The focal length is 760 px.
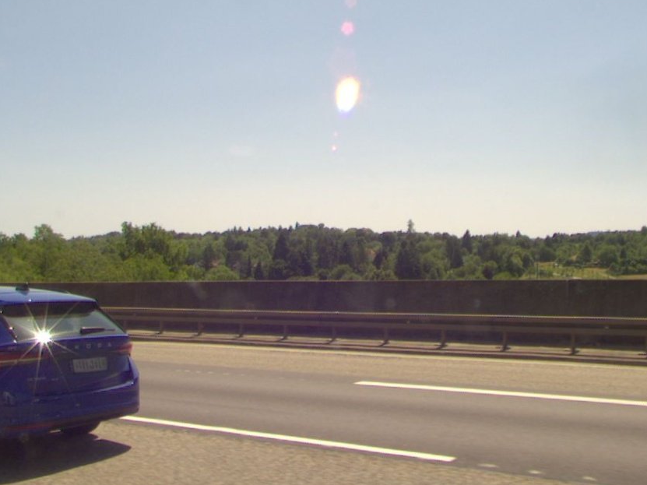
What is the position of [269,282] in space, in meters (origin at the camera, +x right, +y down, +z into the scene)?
(-1.37, 0.99, 19.44)

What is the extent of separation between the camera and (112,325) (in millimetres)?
6694

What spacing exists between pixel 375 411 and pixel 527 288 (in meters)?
7.99

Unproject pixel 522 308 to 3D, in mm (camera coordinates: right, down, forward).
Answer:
(4177, 1347, 16046)

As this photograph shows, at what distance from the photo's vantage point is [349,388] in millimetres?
11038

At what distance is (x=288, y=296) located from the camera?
19137 millimetres

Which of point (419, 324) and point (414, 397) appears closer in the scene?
point (414, 397)

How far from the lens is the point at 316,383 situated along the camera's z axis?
37.2 ft

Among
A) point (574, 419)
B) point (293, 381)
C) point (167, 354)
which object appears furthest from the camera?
point (167, 354)

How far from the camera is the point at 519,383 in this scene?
11.4 m

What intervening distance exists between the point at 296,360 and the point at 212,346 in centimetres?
363

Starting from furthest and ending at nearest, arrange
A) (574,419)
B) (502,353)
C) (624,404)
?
(502,353), (624,404), (574,419)

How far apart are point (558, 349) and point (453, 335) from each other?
2560 millimetres

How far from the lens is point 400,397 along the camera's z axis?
10113mm

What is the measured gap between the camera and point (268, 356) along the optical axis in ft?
51.2

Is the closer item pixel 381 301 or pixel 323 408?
pixel 323 408

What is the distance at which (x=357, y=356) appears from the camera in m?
15.4

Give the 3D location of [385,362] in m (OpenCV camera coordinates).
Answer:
(1.15, 2.17, 14.29)

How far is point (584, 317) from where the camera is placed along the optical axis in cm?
1535

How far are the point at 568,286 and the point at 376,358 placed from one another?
4.20 m

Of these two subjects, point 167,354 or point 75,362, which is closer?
point 75,362

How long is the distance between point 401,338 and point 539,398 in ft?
25.4

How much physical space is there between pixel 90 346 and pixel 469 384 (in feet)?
22.0
